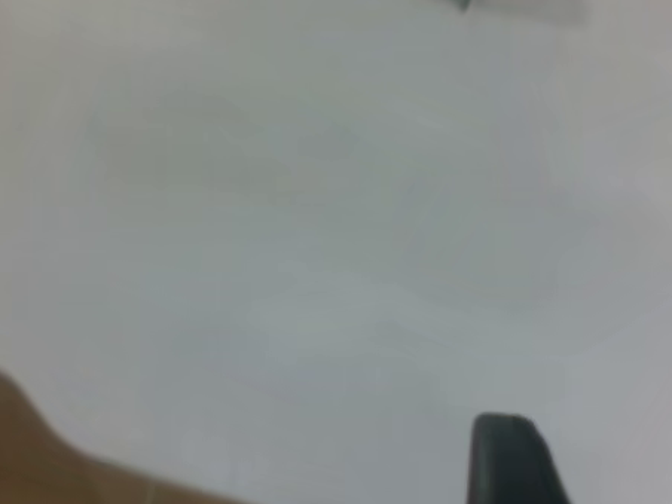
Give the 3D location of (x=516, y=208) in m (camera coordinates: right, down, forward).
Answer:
(0.089, -0.021, 0.452)

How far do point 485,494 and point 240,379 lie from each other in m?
0.311

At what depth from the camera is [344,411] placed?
411 mm

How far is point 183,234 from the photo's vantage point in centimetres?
43.0

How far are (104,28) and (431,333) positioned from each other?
22.7cm

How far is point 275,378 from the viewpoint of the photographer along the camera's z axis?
0.412 metres

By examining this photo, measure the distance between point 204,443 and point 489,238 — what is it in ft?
0.552

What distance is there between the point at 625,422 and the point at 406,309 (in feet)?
0.363

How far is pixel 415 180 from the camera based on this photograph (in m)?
0.452

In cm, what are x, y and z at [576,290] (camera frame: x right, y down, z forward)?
(11.5, 1.9, 44.2)

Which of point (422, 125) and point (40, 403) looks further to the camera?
point (422, 125)

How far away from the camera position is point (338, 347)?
16.54 inches

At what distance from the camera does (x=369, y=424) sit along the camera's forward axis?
41.0 cm

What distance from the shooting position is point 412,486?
40.3cm

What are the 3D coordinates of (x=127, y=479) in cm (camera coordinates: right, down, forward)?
(-9.7, 10.6, 41.7)

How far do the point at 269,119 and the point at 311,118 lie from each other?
0.021m

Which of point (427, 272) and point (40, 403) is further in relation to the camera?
point (427, 272)

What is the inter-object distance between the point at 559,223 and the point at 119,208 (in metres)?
0.215

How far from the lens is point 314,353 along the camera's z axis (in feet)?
1.371

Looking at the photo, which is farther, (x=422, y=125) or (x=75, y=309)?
(x=422, y=125)

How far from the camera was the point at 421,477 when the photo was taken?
1.328 ft
